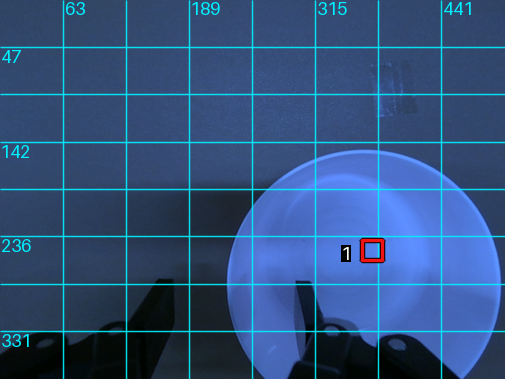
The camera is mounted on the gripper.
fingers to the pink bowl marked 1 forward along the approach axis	34 millimetres
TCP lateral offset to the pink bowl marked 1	right: 75 millimetres
